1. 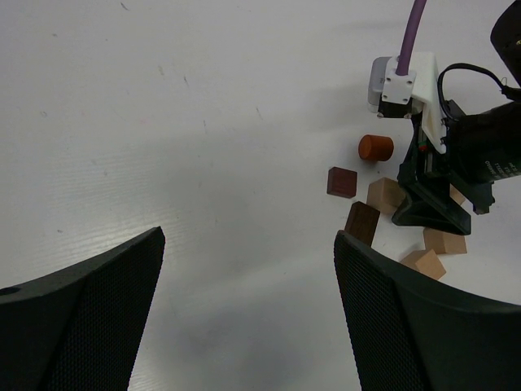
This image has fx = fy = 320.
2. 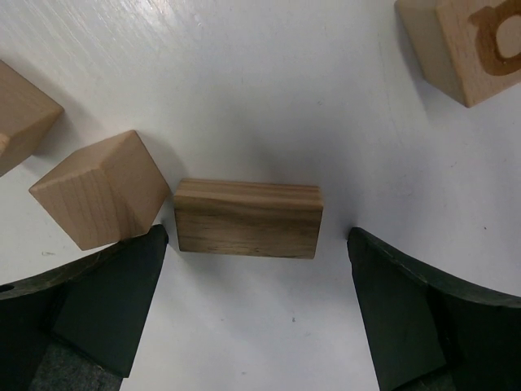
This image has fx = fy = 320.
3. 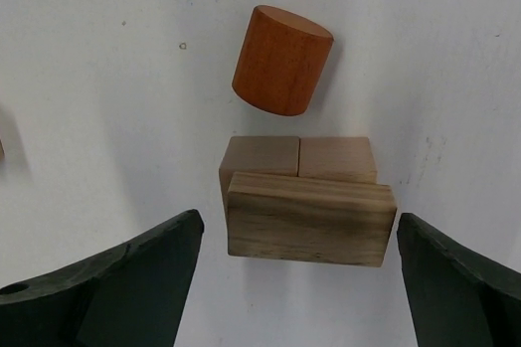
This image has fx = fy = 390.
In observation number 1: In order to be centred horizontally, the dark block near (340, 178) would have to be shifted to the left.
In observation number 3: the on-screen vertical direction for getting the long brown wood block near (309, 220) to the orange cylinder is up
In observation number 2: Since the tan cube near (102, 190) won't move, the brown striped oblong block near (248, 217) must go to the left in the image to meet it.
